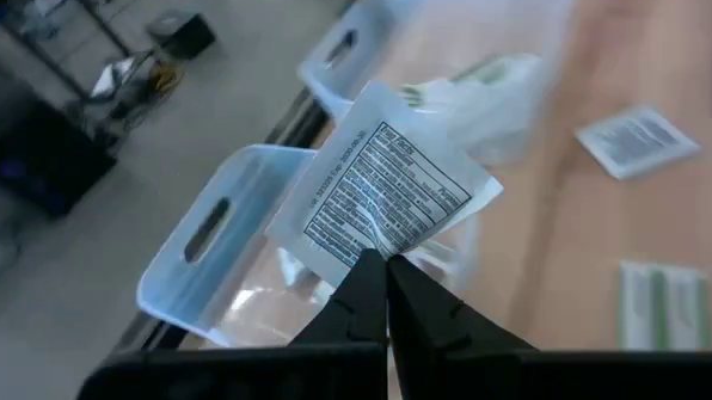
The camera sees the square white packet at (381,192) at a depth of 0.11 meters.
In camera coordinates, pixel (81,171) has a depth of 2.22 meters.
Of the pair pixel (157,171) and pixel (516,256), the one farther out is pixel (157,171).
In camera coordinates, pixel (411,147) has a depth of 0.11 meters.
